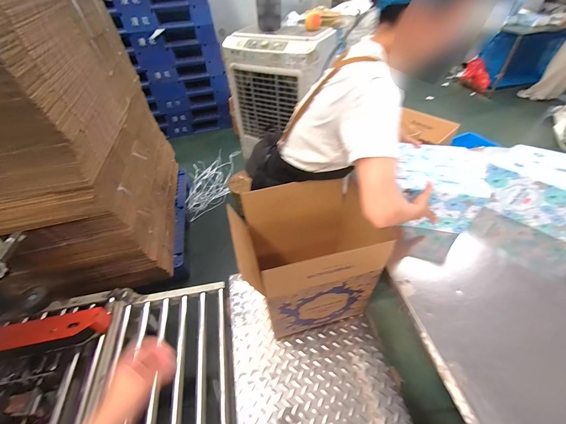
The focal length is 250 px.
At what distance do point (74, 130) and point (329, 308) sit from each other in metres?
1.099

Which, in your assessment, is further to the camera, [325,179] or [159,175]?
[159,175]

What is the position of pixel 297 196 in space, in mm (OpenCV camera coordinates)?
(49, -50, 839)

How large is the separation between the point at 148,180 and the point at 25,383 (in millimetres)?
1039

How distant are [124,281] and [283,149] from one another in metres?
1.207

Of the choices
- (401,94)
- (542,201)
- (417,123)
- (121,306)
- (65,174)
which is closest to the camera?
(401,94)

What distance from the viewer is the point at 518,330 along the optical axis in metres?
0.603

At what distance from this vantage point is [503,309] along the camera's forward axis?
2.125 feet

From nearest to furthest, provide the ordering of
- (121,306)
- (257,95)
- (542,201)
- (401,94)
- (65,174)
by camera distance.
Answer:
(401,94), (542,201), (65,174), (121,306), (257,95)

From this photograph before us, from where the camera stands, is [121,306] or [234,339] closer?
[234,339]

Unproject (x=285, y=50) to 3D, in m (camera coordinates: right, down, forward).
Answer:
(0.012, -0.949, 1.479)

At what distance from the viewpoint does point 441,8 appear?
51.1cm

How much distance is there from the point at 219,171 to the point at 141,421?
2.125 m

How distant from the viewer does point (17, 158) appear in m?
0.812

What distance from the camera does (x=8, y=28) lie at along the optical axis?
736 millimetres

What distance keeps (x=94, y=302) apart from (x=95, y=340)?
168 millimetres

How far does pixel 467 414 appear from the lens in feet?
1.702

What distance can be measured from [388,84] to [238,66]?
137.6cm

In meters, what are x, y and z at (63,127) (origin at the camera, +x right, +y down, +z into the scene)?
(-0.733, -0.281, 0.840)

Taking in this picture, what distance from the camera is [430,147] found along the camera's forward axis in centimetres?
90.3

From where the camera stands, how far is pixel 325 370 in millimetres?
849

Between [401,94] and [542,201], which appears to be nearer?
[401,94]

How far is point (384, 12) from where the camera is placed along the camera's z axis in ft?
1.873
